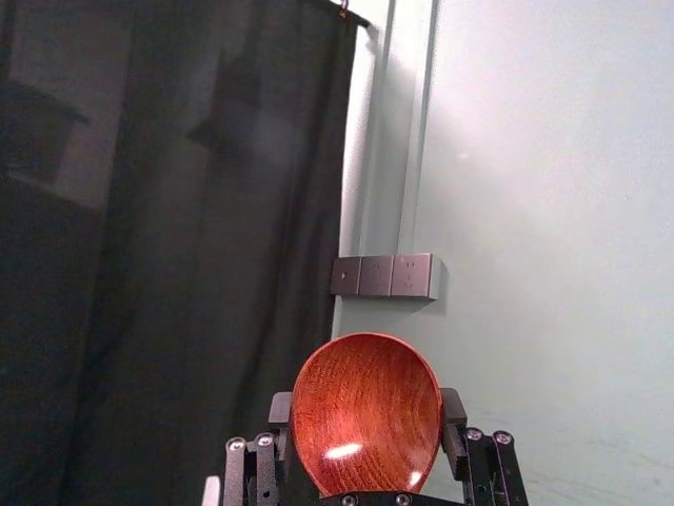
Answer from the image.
### what depth is pixel (96, 45) at
(Unit: inches) Return JSON.
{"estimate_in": 29.9}

### From where this photo was taken, how far away is pixel (159, 125) in inches? Return JSON.
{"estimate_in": 32.4}

### Is pixel (25, 343) further back in the scene than pixel (410, 112)? Return JSON.
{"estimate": false}

### What's the depth to pixel (22, 128) in inches? Return JSON.
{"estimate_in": 27.1}

### distance camera pixel (412, 253)
(Unit: inches) Return JSON.
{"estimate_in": 34.8}

### Estimate the distance from the camera to pixel (262, 277). (Unit: inches) Return JSON.
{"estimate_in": 36.4}

### Tell me how far it is between pixel (262, 277) and pixel (412, 253). (Unit: inches) Return JSON.
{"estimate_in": 13.1}

